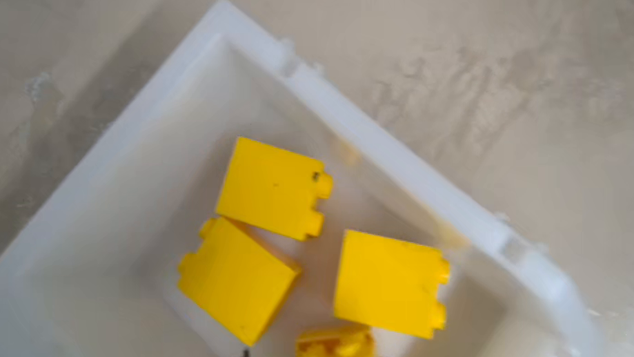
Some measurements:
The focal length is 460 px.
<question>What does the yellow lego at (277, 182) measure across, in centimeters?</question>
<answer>approximately 3.8 centimeters</answer>
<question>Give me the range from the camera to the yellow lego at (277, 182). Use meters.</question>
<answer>approximately 0.191 meters</answer>
